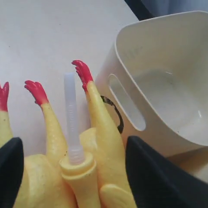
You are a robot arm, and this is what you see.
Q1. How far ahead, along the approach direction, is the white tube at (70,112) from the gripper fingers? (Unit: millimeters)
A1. 107

